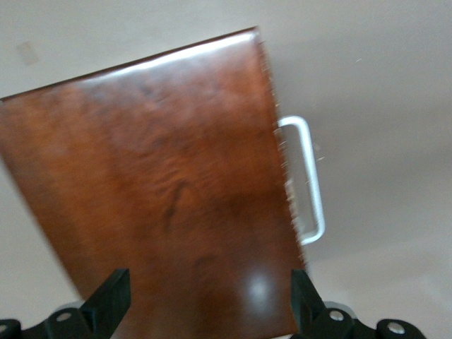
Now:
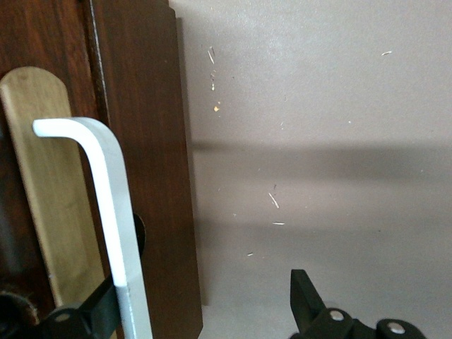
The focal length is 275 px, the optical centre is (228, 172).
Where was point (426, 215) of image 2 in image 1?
[388, 132]
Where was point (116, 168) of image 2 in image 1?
[305, 131]
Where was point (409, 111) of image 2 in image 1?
[372, 85]
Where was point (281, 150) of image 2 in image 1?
[315, 118]
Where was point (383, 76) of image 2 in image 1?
[357, 71]
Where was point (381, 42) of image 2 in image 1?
[354, 55]
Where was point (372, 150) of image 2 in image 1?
[359, 107]
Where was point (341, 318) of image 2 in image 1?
on the gripper
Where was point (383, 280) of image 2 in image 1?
[375, 172]
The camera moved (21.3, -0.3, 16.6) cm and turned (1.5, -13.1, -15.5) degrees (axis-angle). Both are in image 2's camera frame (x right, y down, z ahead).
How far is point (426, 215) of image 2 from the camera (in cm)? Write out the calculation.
Same point in image 1: (388, 132)
Lens distortion: small
Without the rotation = (388, 132) rotated by (-1.5, 13.1, 15.5) degrees = (491, 194)
Parallax in x = 491 − 426 = 65 px
Pixels from centre = 491 − 228 = 263 px
Depth = (focal length × move right − pixels from centre × move ahead) ÷ parallax = (275 × 21.3 − 263 × 16.6) ÷ 65 = (5857.5 − 4365.8) ÷ 65 = 1491.7 ÷ 65 = 22.9 cm
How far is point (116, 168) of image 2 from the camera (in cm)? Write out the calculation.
Same point in image 1: (305, 131)
Lens distortion: small
Without the rotation = (305, 131) rotated by (-1.5, 13.1, 15.5) degrees = (386, 168)
Parallax in x = 386 − 116 = 270 px
Pixels from centre = 386 − 228 = 158 px
Depth = (focal length × move right − pixels from centre × move ahead) ÷ parallax = (275 × 21.3 − 158 × 16.6) ÷ 270 = (5857.5 − 2622.8) ÷ 270 = 3234.7 ÷ 270 = 12.0 cm
